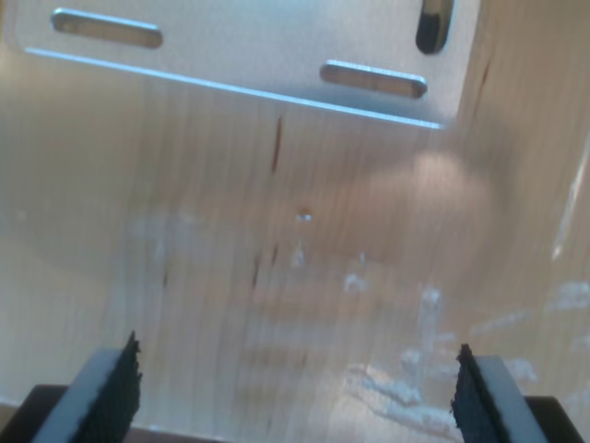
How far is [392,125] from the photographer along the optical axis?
0.166 metres

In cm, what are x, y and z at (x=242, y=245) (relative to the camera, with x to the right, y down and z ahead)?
(-1.8, 0.8, 17.0)

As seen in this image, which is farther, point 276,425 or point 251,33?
point 276,425

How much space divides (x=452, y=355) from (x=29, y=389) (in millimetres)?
132

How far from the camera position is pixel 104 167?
0.166 meters

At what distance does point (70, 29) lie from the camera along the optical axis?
158 mm

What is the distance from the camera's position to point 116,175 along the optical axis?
0.166m

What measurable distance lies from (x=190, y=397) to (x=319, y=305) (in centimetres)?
5.0

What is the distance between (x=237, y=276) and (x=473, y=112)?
8.6cm

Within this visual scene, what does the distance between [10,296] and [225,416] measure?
0.246ft

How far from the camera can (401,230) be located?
0.171 m

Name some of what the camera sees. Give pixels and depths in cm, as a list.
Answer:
- slotted metal plate (241, 45): 15.9 cm

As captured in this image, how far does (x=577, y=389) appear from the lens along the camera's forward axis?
7.11 inches

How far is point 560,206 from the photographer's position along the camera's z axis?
0.564 feet

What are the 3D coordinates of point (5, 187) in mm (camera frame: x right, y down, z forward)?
(-87, -9, 167)

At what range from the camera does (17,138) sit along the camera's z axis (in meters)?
0.165
